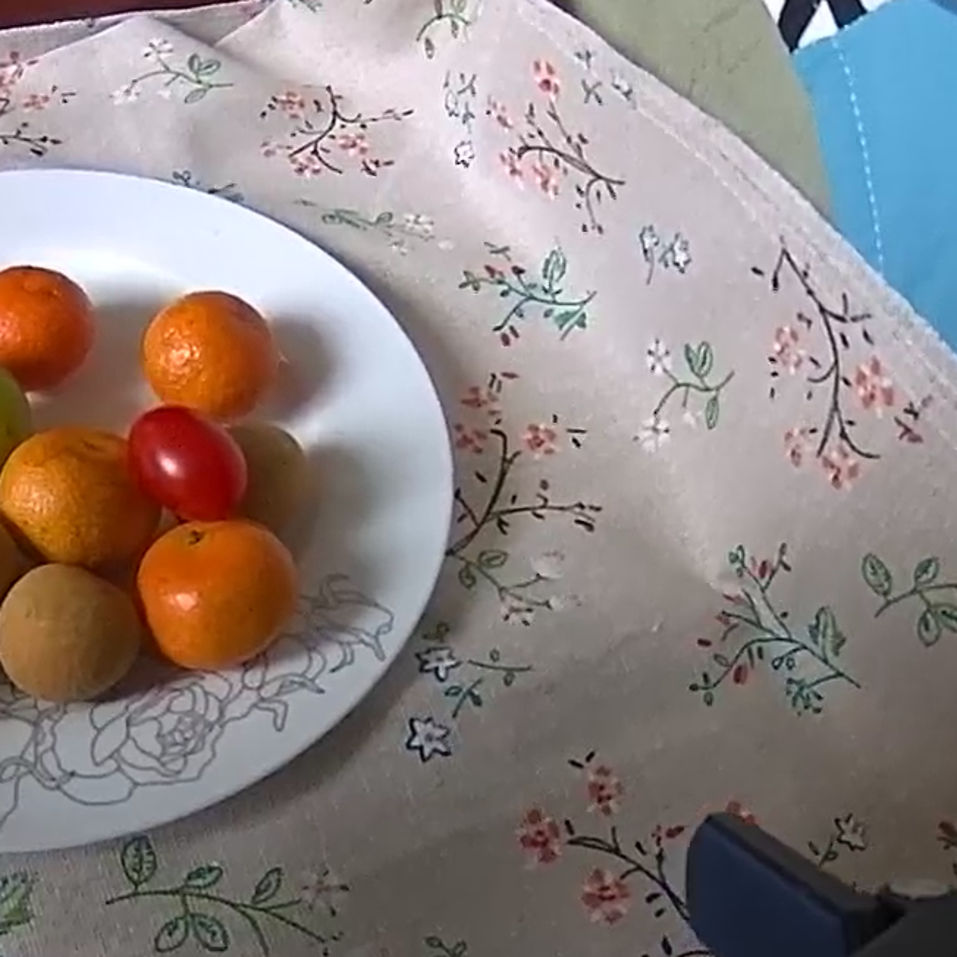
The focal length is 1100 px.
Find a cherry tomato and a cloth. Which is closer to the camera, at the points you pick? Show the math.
Cherry tomato: pixel (182, 463), depth: about 21.8 cm
Cloth: pixel (761, 562), depth: about 25.2 cm
Comparison: 21.8 < 25.2
Answer: cherry tomato
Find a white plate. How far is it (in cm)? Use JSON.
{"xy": [166, 747], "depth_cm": 21.0}
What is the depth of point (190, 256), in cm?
29.8
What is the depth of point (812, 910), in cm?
9.5
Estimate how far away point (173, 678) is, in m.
0.223
